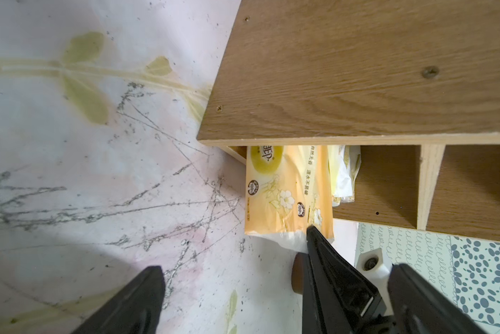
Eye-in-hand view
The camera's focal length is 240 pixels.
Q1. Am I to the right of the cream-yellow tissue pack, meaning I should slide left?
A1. No

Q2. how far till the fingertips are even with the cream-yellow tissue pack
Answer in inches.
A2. 3.6

